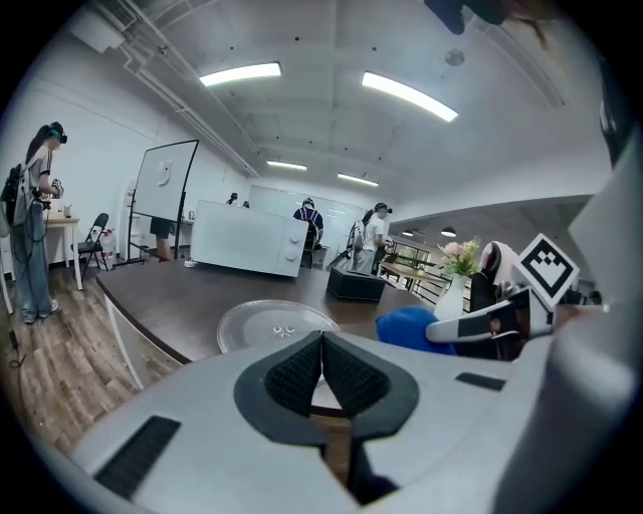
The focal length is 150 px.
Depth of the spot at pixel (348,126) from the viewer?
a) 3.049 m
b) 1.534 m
a)

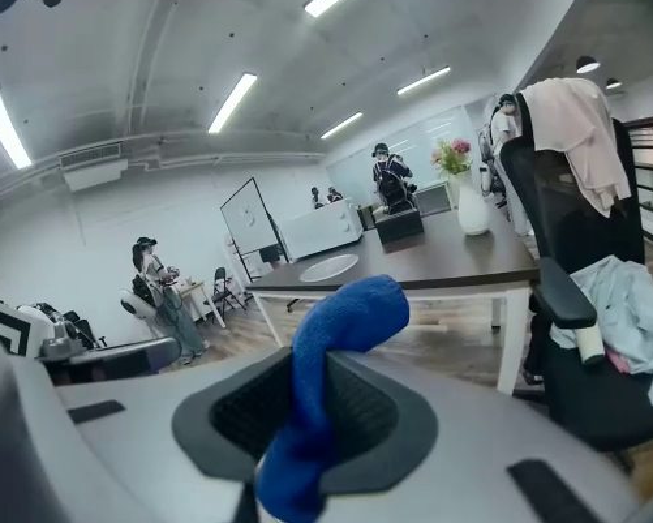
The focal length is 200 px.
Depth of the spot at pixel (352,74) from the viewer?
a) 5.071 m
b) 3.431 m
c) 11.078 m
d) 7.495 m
b)

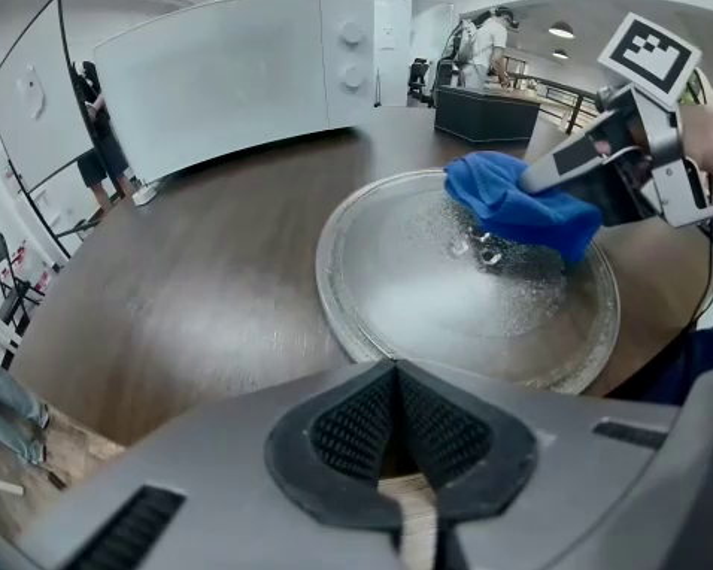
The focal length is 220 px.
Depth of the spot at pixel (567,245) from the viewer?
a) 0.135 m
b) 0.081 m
a)

